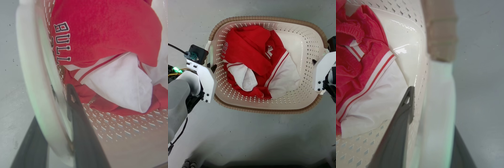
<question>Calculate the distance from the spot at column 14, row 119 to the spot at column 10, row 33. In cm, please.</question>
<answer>About 18.3cm</answer>
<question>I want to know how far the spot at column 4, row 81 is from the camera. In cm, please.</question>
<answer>About 21.7cm</answer>
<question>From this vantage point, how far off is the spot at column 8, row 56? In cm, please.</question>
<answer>About 20.9cm</answer>
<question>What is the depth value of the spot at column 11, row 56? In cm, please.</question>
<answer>About 21.0cm</answer>
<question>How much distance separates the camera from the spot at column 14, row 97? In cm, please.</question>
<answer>About 22.4cm</answer>
